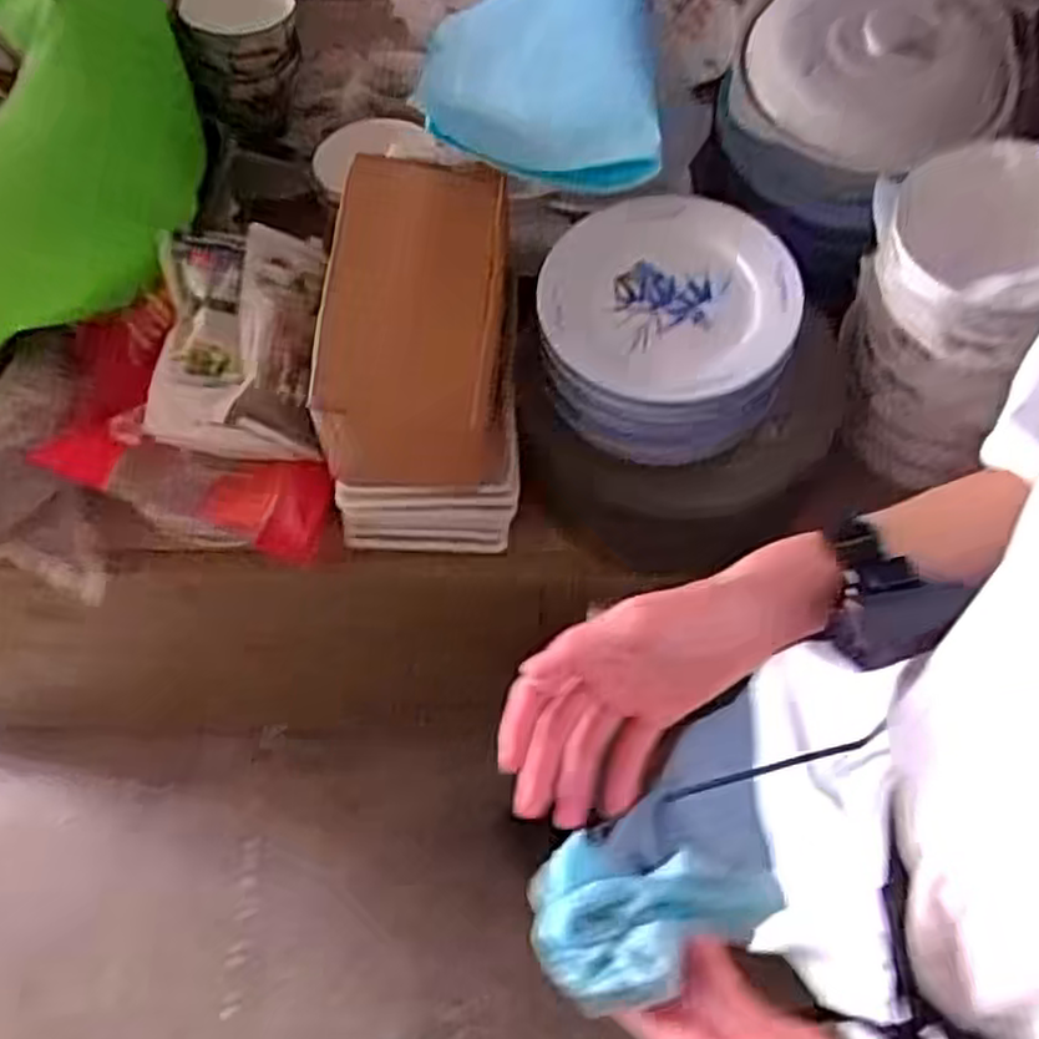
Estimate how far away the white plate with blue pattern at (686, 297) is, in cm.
71.3
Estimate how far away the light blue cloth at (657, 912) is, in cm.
43.7
